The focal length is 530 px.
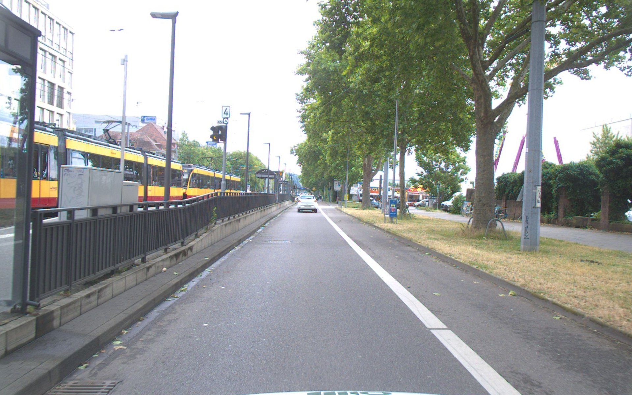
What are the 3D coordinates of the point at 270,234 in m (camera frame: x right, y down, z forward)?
(-2.04, 1.55, 21.46)

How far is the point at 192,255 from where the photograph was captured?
38.7 ft

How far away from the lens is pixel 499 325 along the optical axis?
253 inches

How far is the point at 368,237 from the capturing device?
2036 centimetres

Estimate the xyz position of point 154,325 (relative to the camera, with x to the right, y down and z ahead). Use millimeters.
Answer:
(-1973, 1475, 6296)

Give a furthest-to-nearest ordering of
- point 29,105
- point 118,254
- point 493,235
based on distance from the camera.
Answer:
point 493,235 > point 118,254 > point 29,105

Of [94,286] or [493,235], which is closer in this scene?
[94,286]

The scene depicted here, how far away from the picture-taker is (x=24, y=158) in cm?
482

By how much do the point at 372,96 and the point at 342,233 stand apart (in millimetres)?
11696

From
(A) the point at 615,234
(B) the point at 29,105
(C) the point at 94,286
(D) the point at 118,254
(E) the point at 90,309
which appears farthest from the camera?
(A) the point at 615,234

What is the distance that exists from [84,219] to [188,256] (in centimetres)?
522

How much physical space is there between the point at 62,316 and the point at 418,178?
75493 mm

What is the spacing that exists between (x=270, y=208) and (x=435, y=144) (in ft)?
42.4

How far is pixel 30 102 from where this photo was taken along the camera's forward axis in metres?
5.10

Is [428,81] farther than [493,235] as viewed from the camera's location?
Yes

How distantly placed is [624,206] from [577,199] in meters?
4.70

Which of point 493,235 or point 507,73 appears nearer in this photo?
point 493,235

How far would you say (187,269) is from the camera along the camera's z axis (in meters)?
9.90

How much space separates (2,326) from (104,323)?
1305mm

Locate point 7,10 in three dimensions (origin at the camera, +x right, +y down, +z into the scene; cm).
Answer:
(-260, -145, 440)

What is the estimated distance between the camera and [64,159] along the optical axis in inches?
921

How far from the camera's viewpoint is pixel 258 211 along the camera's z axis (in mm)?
29423

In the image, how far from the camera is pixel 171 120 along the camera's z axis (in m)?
10.8
